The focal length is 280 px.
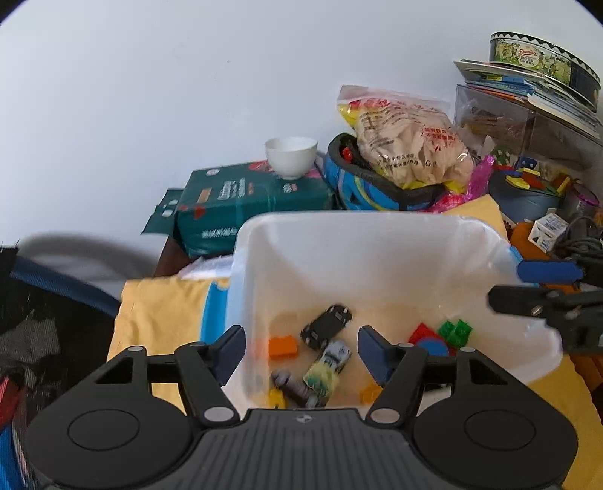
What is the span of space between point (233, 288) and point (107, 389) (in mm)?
133

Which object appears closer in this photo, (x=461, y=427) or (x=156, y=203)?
(x=461, y=427)

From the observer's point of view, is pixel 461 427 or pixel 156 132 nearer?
pixel 461 427

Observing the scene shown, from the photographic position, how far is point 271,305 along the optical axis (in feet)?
1.023

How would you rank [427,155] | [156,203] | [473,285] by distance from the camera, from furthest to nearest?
[156,203], [427,155], [473,285]

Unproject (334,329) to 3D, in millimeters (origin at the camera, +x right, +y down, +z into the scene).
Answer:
(37, 70, 312)

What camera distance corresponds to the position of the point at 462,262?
0.292 meters

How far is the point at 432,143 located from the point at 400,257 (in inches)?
10.67

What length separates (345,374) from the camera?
28.6cm

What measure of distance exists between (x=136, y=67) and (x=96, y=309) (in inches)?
21.63

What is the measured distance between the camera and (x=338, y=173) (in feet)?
1.522

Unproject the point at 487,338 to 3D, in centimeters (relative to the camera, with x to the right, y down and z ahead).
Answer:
(20.7, 7.9, 25.6)

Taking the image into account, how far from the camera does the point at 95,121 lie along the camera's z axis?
426 millimetres

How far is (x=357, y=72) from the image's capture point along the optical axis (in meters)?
0.470

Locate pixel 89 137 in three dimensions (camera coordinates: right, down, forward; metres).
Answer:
(-0.475, -0.292, 0.442)

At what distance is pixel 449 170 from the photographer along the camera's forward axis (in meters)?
0.446

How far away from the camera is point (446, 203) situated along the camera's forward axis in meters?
0.464

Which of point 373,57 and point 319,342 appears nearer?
point 319,342

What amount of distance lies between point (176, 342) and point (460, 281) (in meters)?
0.351

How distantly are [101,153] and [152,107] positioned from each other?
16.6 centimetres

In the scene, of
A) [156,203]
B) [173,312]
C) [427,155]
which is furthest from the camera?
[156,203]

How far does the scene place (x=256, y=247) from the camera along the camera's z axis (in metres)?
0.241

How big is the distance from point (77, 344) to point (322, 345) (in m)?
0.609
